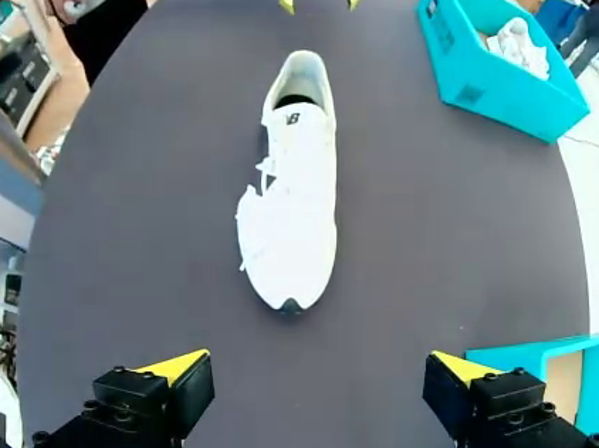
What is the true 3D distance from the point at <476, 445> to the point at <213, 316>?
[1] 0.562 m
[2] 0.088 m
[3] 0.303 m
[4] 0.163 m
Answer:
3
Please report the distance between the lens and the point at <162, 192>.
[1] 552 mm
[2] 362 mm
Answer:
2
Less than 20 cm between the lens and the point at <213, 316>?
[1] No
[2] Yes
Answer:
1
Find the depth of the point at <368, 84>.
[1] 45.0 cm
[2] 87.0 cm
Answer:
1
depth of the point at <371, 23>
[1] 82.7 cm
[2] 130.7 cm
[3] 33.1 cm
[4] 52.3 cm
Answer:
4
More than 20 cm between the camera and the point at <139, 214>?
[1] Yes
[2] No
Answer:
1
